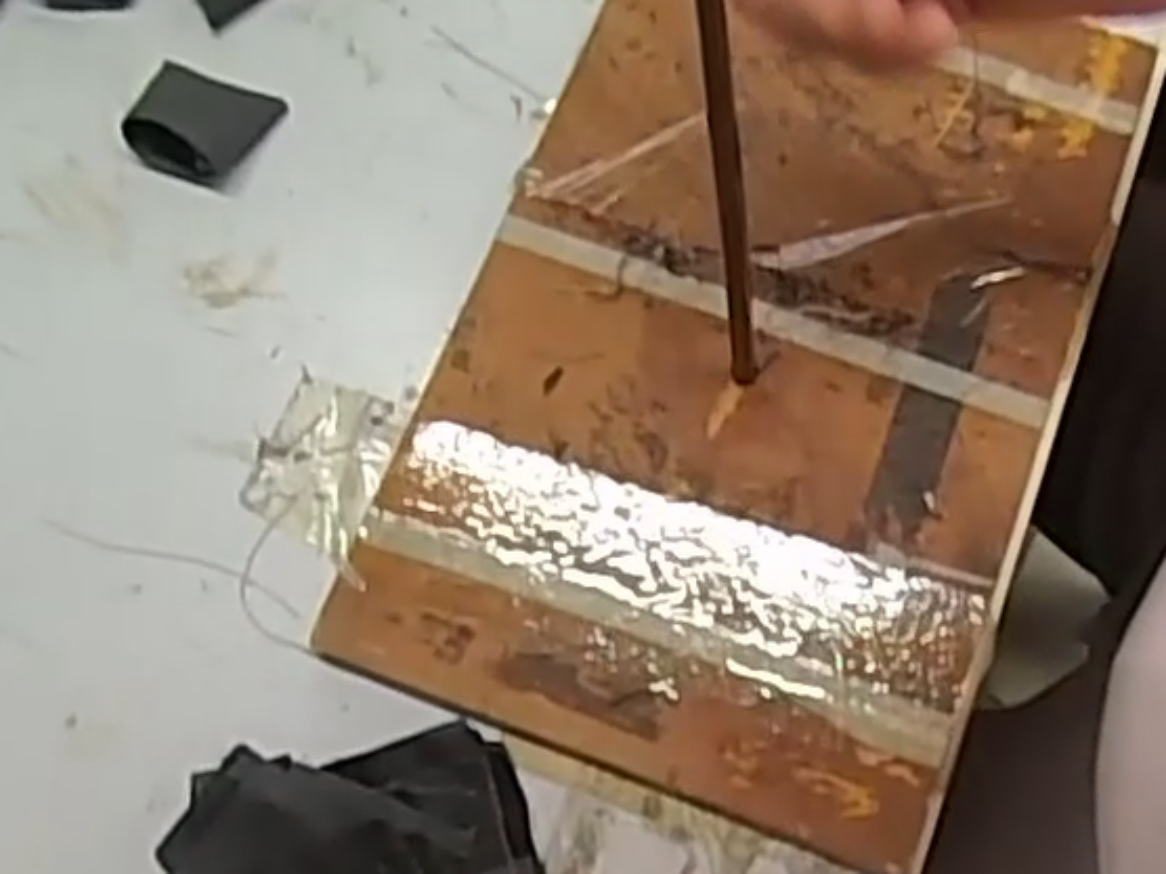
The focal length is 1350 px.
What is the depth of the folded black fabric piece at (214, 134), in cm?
43.7
